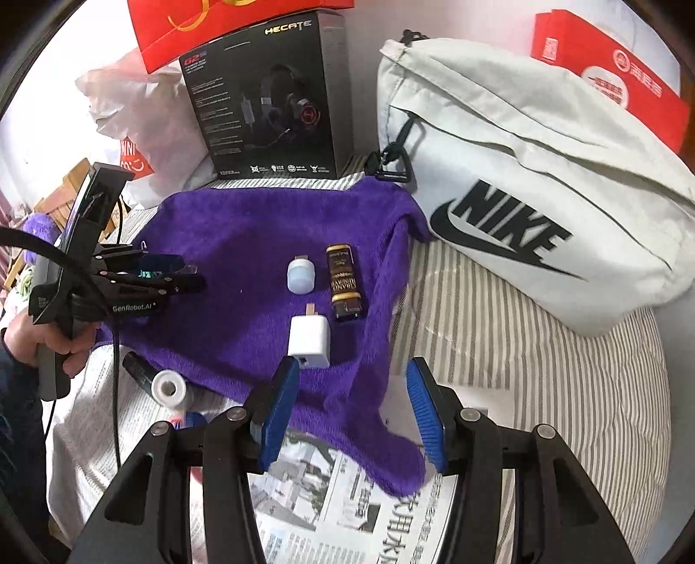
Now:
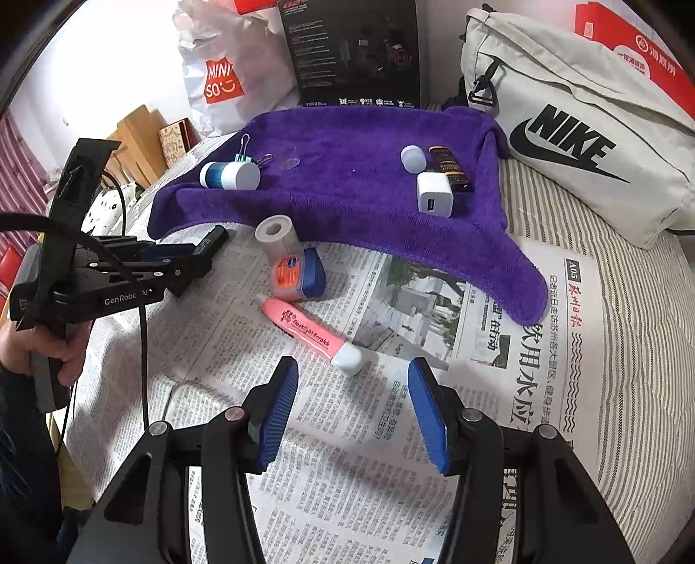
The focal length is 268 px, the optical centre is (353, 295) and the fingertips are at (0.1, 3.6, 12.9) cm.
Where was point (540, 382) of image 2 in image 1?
[408, 544]
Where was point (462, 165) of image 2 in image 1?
[363, 271]
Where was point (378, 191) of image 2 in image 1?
[261, 325]
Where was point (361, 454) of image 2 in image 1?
out of view
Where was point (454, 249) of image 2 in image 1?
[316, 429]
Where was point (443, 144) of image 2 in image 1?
[345, 240]
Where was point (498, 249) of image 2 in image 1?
[357, 436]
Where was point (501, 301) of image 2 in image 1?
[370, 473]
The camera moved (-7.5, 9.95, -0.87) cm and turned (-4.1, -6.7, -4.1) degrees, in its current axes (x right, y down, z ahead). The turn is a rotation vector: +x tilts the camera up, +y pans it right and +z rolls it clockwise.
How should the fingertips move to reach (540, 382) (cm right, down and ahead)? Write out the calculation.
Match in image 1: (408, 544)
Lens distortion: too large to triangulate
Depth by eye ≈ 12.6 cm
Right of the camera ≈ 11.2 cm
Down from the camera ≈ 5.2 cm
From the fingertips = (right, down, depth) − fingertips = (11.2, 5.2, 12.6) − (0.1, 3.6, 12.9) = (11.1, 1.6, -0.3) cm
Is that point where the fingertips would close? no
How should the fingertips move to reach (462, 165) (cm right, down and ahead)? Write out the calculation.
Match in image 1: (363, 271)
Lens distortion: too large to triangulate
Depth by eye ≈ 23.8 cm
Right of the camera ≈ 11.4 cm
Down from the camera ≈ -13.5 cm
From the fingertips = (right, down, depth) − fingertips = (11.4, -13.5, 23.8) − (0.1, 3.6, 12.9) = (11.3, -17.1, 10.9) cm
Is that point where the fingertips would close? no
